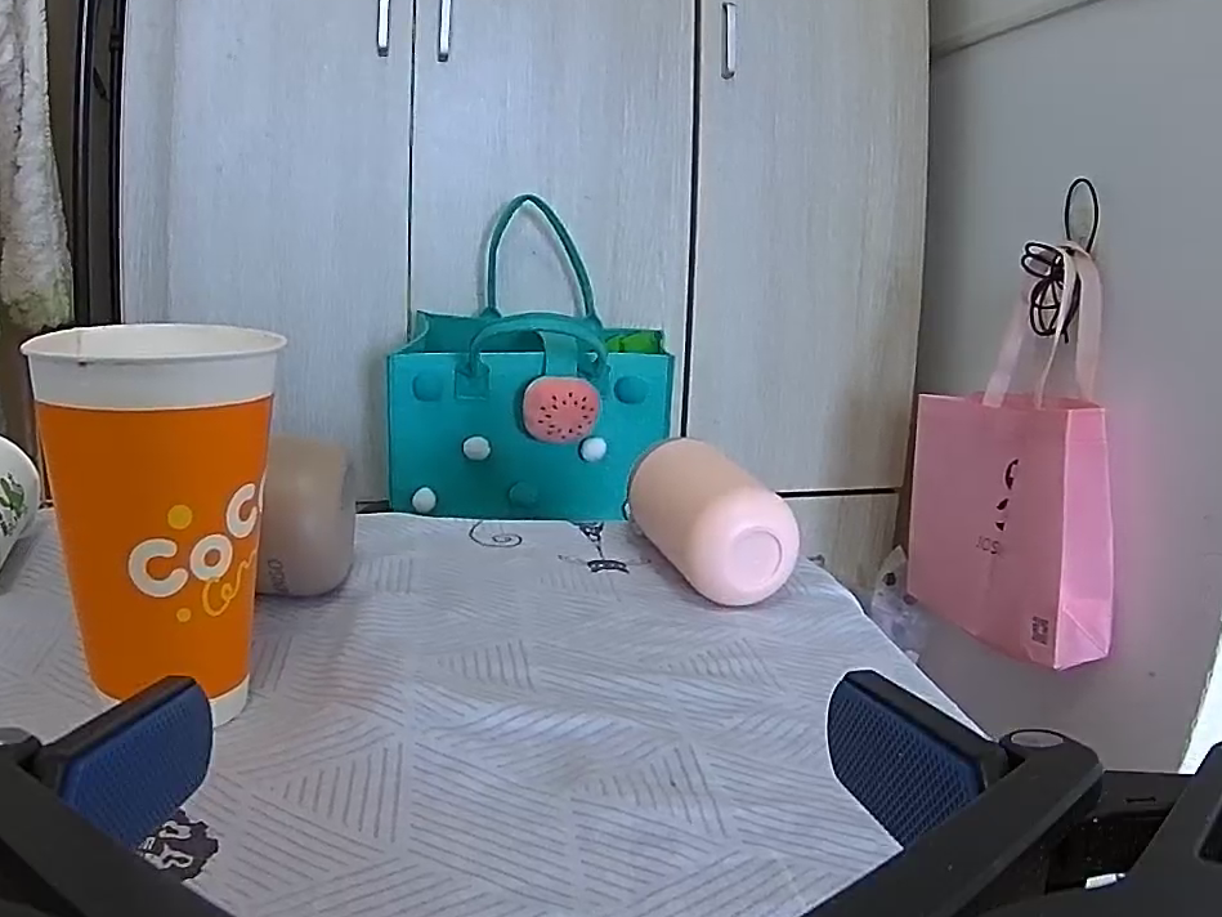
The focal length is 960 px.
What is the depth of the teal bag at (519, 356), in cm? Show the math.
True span ~ 28.5 cm
Endpoints: (393, 353), (672, 360)
Apparent span = sqrt((672 - 393)**2 + (360 - 353)**2) = 279 px
Depth = focal length * true span / apparent span = 960 * 28.5 / 279 = 98.1 cm
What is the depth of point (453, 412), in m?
0.973
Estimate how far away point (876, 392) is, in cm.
126.5
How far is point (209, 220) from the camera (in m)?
1.074
